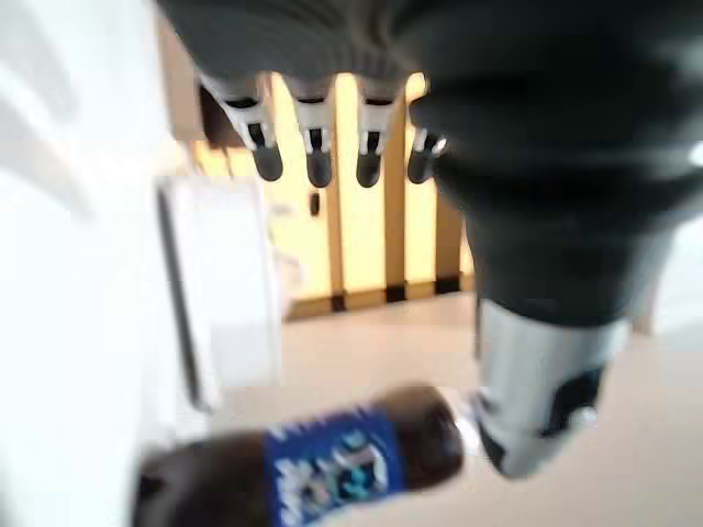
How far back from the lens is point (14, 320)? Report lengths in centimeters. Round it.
In camera coordinates, point (14, 320) has a depth of 10 centimeters.
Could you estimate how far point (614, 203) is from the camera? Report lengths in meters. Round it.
Relative to the camera, point (614, 203) sits at a depth of 0.05 meters.
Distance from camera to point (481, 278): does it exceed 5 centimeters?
Yes.
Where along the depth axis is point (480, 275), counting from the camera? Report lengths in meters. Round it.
Along the camera's viewing axis, point (480, 275) is 0.08 meters out.
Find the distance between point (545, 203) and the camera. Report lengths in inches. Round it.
Seen from the camera, point (545, 203) lies at a depth of 2 inches.
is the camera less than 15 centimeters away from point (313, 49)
Yes.
